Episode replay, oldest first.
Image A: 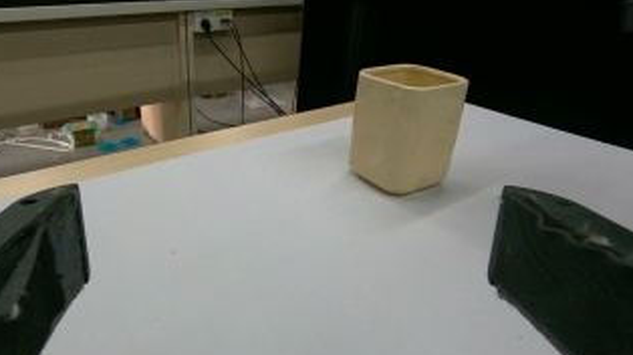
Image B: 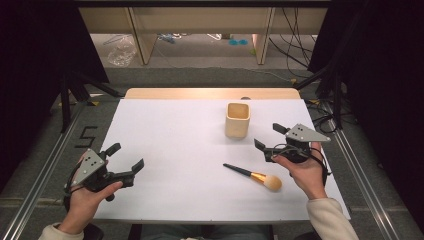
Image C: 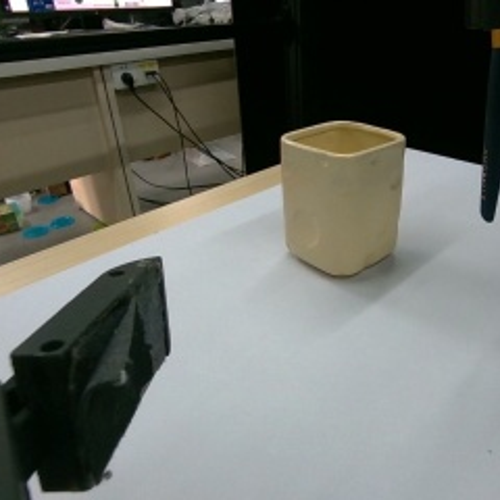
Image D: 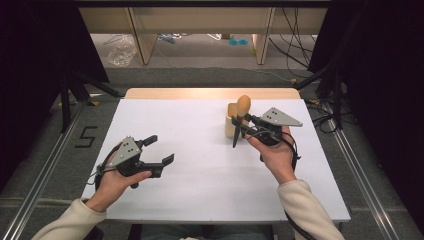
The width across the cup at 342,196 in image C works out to 10 cm.
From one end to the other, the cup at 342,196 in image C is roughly 14 cm.
